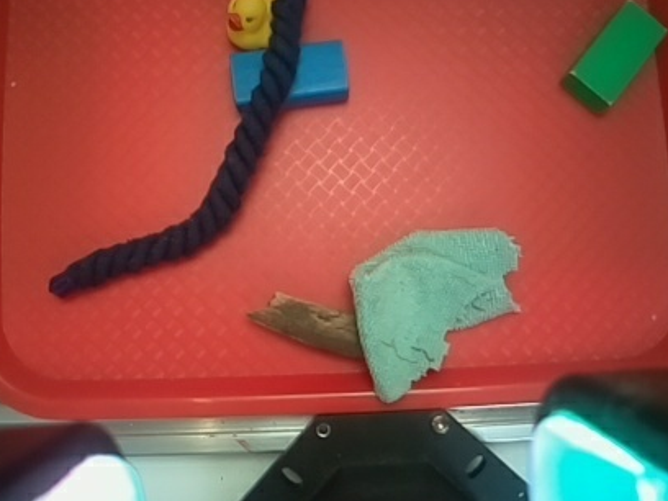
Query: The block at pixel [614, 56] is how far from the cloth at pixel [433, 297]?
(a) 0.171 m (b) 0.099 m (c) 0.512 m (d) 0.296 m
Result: a
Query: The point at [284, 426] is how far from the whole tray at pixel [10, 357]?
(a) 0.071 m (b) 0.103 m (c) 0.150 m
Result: c
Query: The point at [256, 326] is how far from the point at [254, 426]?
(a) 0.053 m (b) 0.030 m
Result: a
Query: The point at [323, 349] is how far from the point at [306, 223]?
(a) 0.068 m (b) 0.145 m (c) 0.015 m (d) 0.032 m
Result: a
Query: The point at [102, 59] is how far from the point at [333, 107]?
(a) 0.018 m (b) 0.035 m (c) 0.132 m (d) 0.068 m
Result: c
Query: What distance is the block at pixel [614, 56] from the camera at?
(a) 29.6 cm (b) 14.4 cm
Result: a
